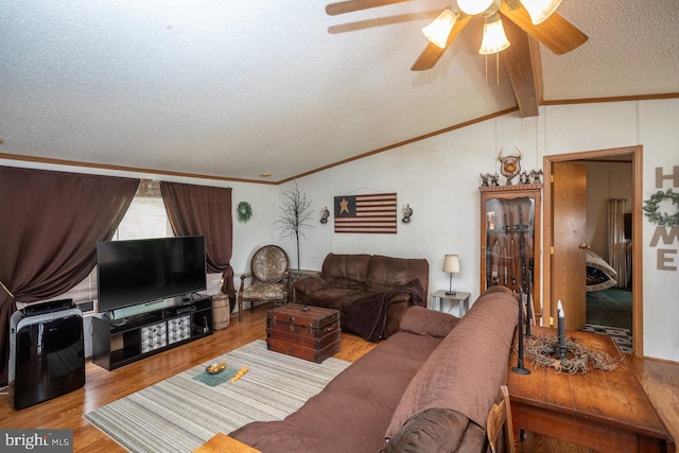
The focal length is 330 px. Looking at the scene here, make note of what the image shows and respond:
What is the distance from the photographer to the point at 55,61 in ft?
6.24

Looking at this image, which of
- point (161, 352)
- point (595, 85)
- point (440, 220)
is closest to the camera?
point (595, 85)

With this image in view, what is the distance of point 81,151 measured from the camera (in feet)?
10.5

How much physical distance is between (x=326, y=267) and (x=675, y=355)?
4.06 metres

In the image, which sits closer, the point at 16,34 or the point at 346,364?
the point at 16,34

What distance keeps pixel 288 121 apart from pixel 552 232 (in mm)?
3266

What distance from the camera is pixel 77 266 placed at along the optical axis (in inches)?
135

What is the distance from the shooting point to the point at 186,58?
208 centimetres

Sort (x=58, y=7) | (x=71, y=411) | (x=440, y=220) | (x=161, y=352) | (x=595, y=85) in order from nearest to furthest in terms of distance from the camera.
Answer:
(x=58, y=7) → (x=71, y=411) → (x=595, y=85) → (x=161, y=352) → (x=440, y=220)

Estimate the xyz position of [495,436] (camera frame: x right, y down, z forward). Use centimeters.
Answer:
(48, 65, 102)

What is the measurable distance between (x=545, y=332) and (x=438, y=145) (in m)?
3.12

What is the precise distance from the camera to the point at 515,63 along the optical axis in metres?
2.45

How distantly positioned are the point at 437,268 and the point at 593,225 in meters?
4.70

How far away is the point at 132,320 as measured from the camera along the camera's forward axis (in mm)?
3459

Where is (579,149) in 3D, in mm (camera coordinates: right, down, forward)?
(2660, -857, 3658)

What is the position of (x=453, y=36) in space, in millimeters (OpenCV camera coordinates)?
(559, -930, 1619)

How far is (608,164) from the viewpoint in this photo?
6883mm

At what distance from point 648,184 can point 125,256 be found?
5.44 meters

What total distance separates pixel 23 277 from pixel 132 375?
133 cm

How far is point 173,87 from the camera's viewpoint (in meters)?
2.38

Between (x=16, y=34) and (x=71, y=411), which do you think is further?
(x=71, y=411)

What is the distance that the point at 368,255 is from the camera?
4992 mm
